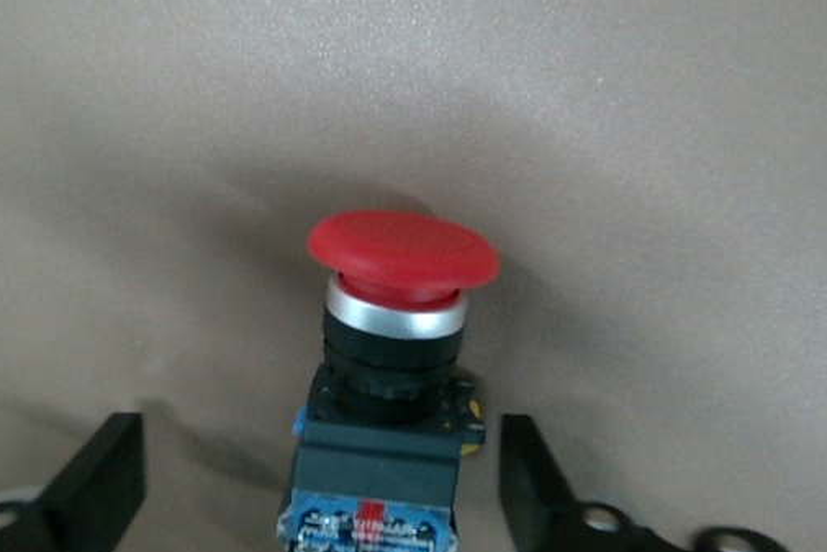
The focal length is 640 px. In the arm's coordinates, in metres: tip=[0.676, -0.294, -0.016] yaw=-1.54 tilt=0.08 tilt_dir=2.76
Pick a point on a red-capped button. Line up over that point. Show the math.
Red-capped button: at (395, 257)
Where the gripper would land: (322, 430)
Error right in the picture ≈ 0.019 m
Error up in the picture ≈ 0.055 m
Picture right, in the arm's axes = (cos(yaw), sin(yaw)) = (cos(-1.54), sin(-1.54)) = (0.031, -1.000)
Picture up, in the arm's axes = (-sin(yaw), cos(yaw)) = (1.000, 0.031)
Move = error right × picture right + error up × picture up = 0.019 × (0.031, -1.000) + 0.055 × (1.000, 0.031) = (0.056, -0.017) m
New position = tip + move = (0.676, -0.294) + (0.056, -0.017) = (0.732, -0.311) m
Length of the move = √(0.056² + (-0.017)²) = 0.059 m
Already lined up (within 0.02 m)? 0.059 ≥ 0.02, so no
